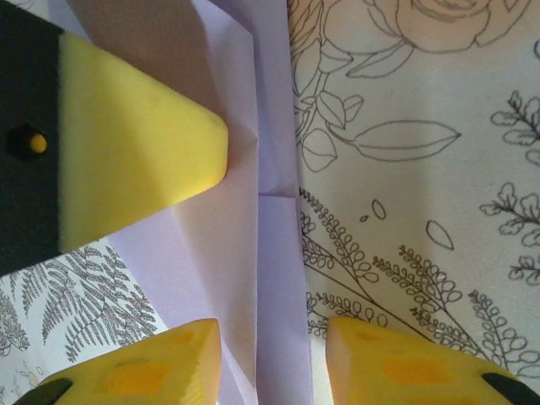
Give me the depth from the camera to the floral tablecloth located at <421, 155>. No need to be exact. About 7 centimetres.
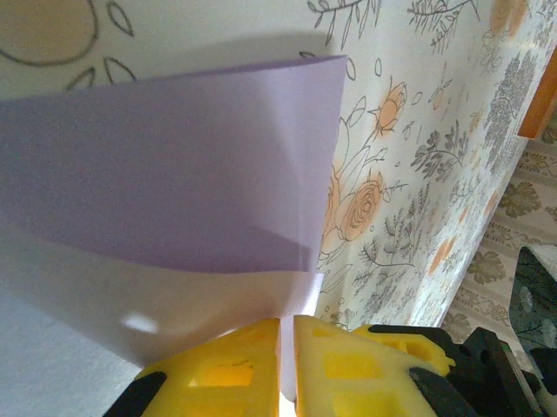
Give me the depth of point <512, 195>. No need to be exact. About 62 centimetres.
